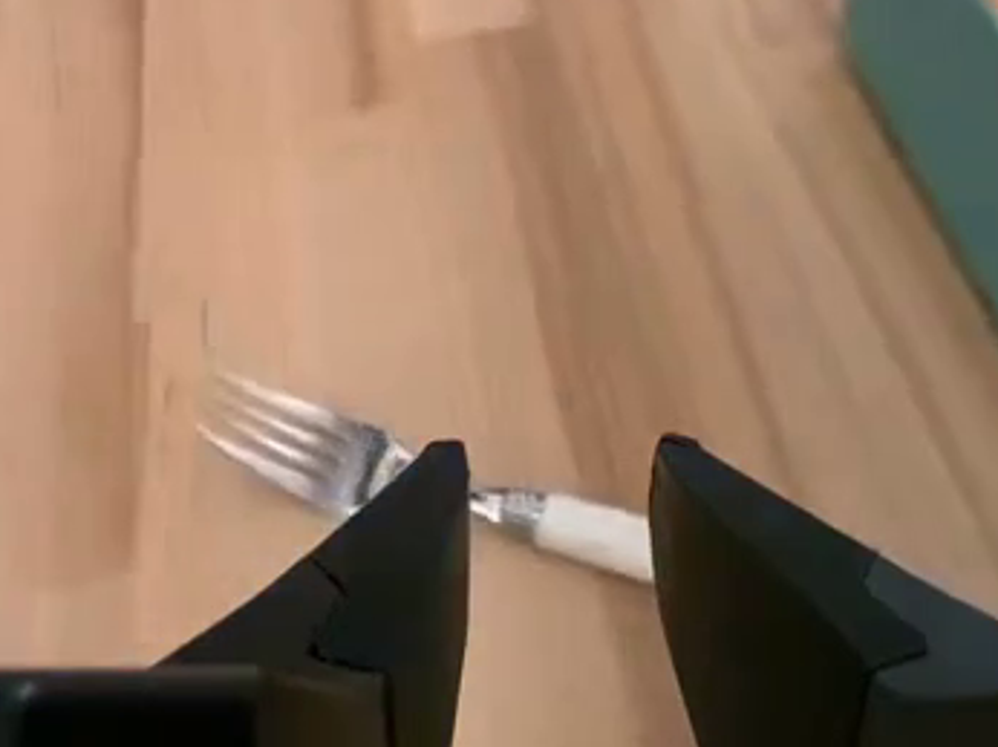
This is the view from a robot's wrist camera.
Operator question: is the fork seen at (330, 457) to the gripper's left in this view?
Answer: Yes.
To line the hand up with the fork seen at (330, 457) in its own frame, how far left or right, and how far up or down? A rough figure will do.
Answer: 5cm left and 6cm down.
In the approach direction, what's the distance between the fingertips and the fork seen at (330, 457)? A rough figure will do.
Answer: About 11cm.
